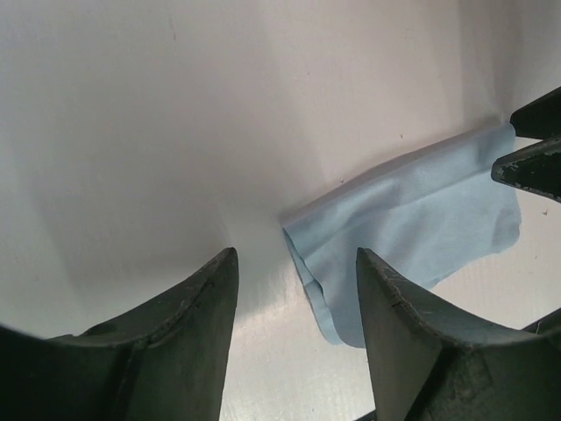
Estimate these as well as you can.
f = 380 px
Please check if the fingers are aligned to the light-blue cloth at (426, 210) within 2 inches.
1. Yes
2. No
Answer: 2
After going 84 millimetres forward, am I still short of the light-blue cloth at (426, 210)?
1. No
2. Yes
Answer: 1
